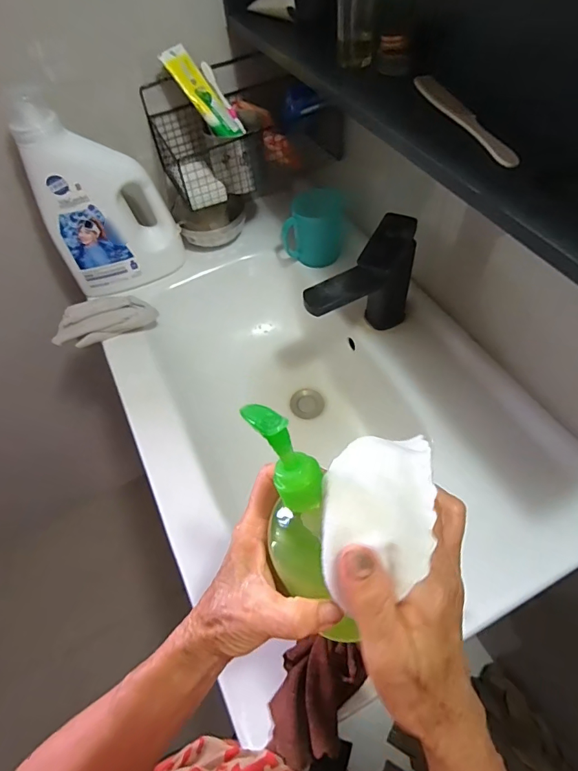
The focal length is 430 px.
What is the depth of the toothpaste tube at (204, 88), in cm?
65.0
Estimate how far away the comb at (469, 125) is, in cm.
41.5
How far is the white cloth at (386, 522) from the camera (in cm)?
23.4
